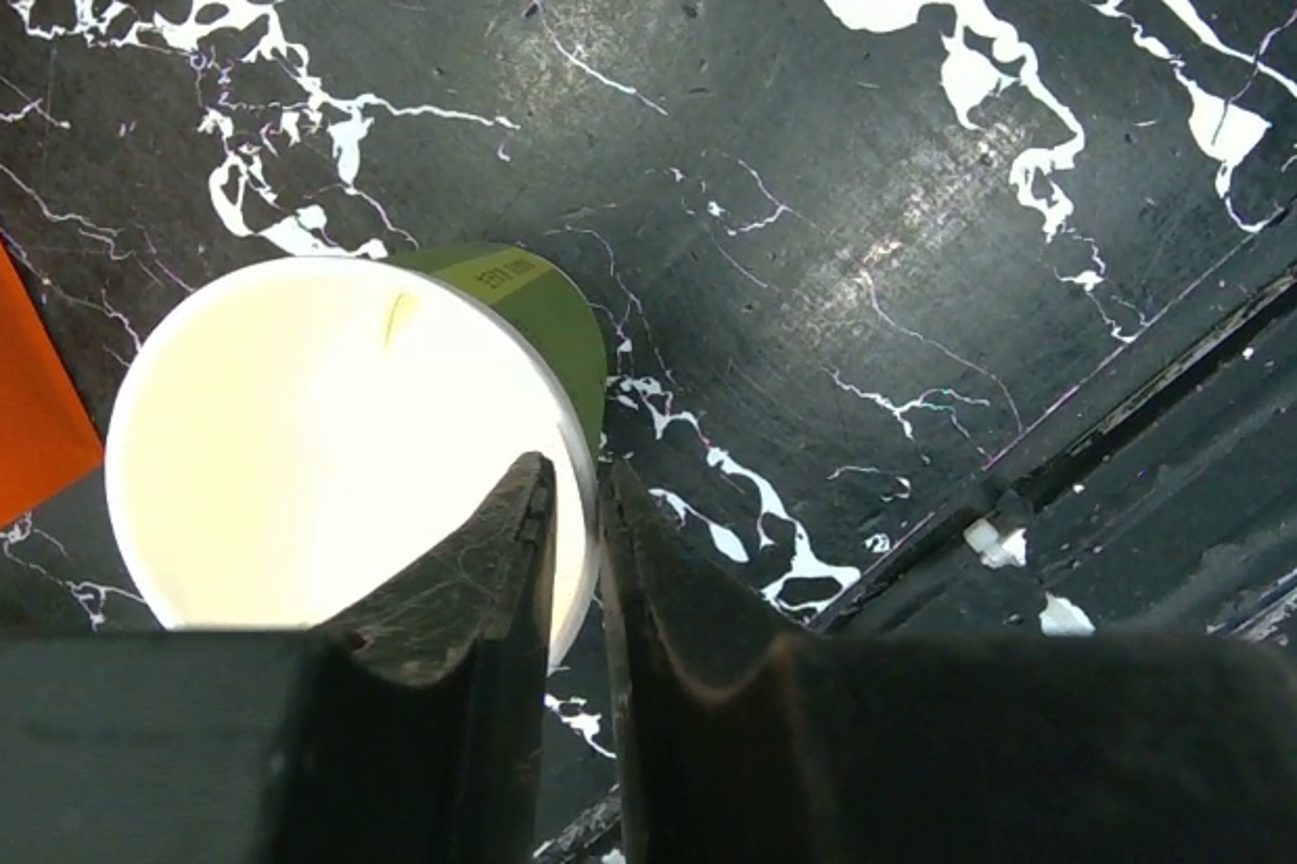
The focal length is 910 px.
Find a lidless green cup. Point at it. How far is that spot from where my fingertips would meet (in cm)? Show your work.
Where the fingertips would meet: pixel (573, 478), depth ~ 14.9 cm
Lidless green cup: pixel (342, 388), depth ~ 19.6 cm
Forward = object depth - fingertip depth = 19.6 - 14.9 = 4.7 cm
Right of the fingertips ~ -5.1 cm
Down from the fingertips ~ -1.4 cm
Straight-line distance = sqrt(forward**2 + right**2 + down**2) = sqrt(4.7**2 + (-5.1)**2 + (-1.4)**2) = 7.1 cm
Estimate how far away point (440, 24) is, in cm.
23.5
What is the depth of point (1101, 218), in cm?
22.6
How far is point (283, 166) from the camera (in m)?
0.25
